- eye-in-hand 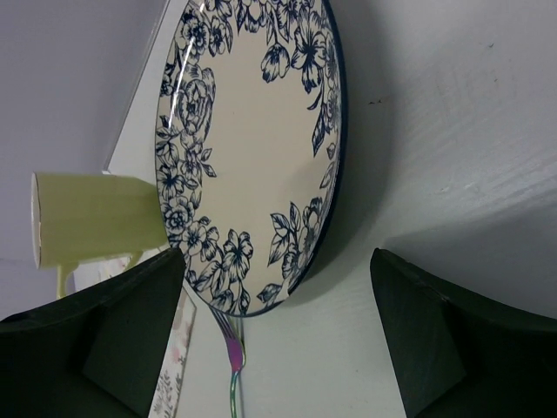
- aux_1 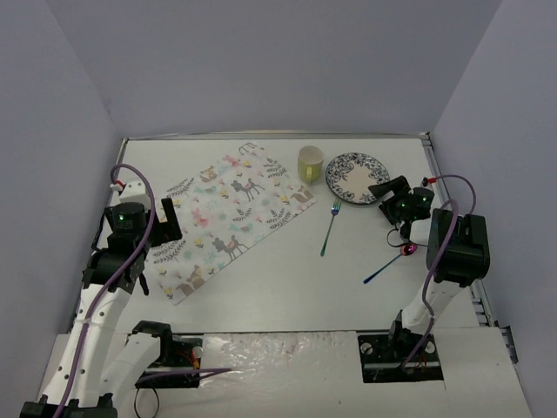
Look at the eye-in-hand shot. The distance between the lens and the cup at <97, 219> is 10.9 inches.
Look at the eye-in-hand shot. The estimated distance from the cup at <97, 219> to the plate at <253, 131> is 6.2 inches.
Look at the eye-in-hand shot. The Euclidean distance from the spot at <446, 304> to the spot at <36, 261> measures 11.8 inches.
